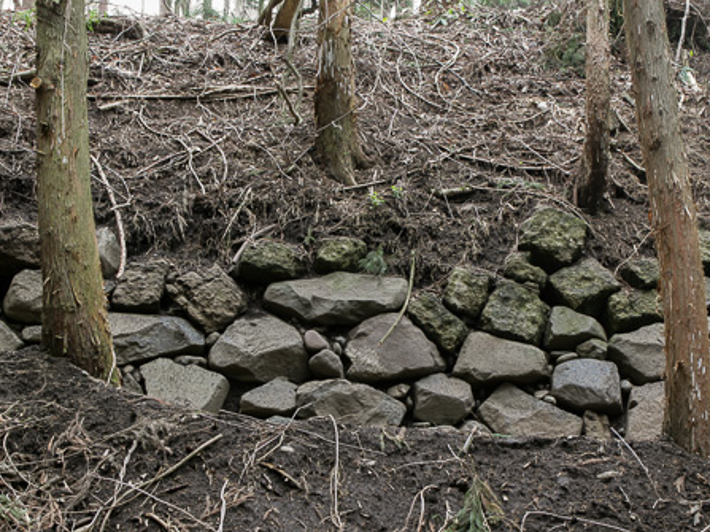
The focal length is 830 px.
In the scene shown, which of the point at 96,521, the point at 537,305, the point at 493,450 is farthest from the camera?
the point at 537,305

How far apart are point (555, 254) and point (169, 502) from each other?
2.90 meters

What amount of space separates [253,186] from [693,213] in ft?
9.01

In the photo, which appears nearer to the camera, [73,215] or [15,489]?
[15,489]

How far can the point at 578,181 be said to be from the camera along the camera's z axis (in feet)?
18.4

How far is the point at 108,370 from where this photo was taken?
4.29m

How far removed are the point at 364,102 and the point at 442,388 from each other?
2.72 m

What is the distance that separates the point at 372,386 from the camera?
486 centimetres

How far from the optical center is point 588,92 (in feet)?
17.9

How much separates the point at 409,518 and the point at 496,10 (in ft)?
21.4

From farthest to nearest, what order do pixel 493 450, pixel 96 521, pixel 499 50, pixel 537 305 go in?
pixel 499 50 > pixel 537 305 > pixel 493 450 > pixel 96 521

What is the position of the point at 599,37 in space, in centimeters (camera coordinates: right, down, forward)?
(167, -156, 567)

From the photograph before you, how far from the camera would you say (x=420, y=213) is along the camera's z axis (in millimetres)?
5443

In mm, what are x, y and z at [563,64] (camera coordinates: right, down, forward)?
(1880, -1813, 7485)

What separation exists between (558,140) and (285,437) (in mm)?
3415

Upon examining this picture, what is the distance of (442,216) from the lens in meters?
5.45

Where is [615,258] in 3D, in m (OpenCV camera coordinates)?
(1.71, -0.05, 5.36)

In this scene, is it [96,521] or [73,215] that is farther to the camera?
[73,215]

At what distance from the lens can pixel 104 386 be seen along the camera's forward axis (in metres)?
4.14

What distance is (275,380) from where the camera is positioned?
486 cm

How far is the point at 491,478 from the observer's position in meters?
3.84

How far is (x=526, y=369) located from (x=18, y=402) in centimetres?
280

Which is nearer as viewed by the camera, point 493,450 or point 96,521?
point 96,521
